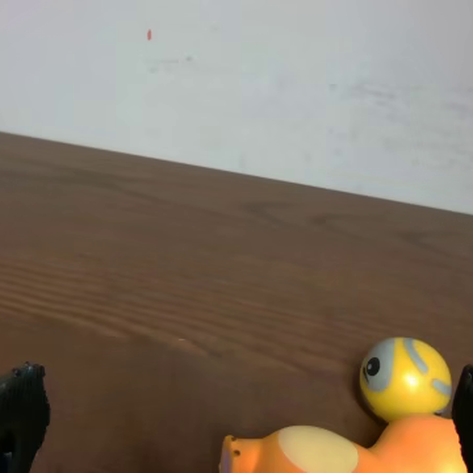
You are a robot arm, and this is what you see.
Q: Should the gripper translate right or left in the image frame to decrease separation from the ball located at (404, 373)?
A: right
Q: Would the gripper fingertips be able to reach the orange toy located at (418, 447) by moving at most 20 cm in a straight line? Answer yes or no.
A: yes
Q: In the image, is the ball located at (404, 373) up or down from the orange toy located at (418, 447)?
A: up
